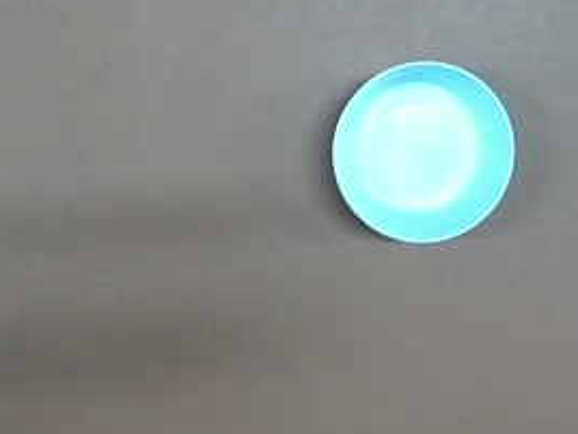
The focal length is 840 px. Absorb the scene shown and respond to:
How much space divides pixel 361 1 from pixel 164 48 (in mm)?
141

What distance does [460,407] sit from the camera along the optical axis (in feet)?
2.050

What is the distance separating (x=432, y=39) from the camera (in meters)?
0.586

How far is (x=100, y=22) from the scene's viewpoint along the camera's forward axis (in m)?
0.586

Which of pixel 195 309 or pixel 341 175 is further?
pixel 195 309

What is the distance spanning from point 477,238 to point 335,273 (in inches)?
4.16

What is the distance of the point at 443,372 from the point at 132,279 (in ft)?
0.786

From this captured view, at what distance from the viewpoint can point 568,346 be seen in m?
0.617

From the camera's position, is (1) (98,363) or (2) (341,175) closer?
(2) (341,175)

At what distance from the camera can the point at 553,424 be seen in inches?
24.64

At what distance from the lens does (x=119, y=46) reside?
58.8 cm

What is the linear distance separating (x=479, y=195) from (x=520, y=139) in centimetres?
5.3

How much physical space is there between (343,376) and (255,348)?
0.226 ft

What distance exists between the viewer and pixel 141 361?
62.2 centimetres

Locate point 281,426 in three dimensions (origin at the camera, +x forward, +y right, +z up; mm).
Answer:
(629, -6, -158)

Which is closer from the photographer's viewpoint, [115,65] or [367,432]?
[115,65]

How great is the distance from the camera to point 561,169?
598 millimetres

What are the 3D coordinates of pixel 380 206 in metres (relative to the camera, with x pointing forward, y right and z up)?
(0.592, 0.064, 0.008)

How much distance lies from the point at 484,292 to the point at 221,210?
0.201 meters

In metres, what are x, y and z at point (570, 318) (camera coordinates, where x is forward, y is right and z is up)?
(0.614, 0.206, -0.074)

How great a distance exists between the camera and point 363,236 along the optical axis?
1.990 ft
